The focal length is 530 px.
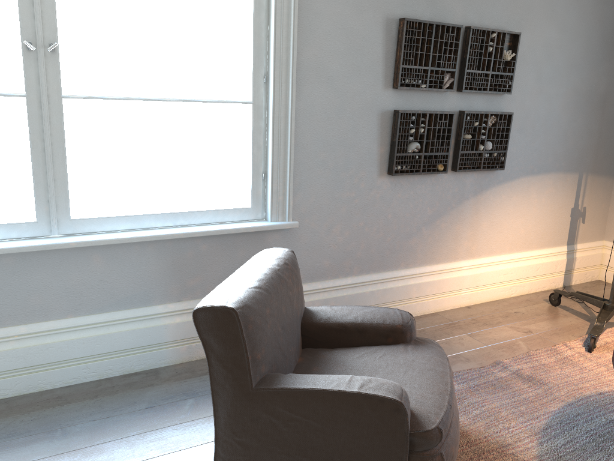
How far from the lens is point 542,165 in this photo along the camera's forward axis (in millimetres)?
4169

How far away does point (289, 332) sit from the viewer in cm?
222

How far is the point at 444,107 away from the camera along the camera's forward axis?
358cm

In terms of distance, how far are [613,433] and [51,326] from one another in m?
2.76

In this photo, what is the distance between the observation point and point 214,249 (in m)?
3.02

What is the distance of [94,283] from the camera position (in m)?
2.75

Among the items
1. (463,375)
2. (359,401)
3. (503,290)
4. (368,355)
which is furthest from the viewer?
(503,290)

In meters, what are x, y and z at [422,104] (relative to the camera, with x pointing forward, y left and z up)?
(3.49, -0.76, 0.80)

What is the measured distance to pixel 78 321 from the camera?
2739 millimetres

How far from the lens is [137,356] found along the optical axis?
290 cm

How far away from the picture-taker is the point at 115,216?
9.07 feet

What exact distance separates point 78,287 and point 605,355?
3.08 m

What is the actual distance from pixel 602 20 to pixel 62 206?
4.09m

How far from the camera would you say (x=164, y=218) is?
9.47ft

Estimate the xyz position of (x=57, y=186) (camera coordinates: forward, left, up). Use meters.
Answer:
(2.60, 1.22, 0.20)

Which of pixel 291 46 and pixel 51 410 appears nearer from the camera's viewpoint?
pixel 51 410

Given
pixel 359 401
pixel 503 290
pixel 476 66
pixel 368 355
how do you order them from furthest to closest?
pixel 503 290 > pixel 476 66 > pixel 368 355 > pixel 359 401

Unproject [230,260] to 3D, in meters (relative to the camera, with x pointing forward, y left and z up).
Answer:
(3.08, 0.44, -0.19)

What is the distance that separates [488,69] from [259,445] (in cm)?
290

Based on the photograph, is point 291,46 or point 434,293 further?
point 434,293

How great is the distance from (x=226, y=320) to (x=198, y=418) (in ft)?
3.11

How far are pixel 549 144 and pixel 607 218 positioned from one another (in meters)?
1.11

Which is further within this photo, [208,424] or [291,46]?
[291,46]
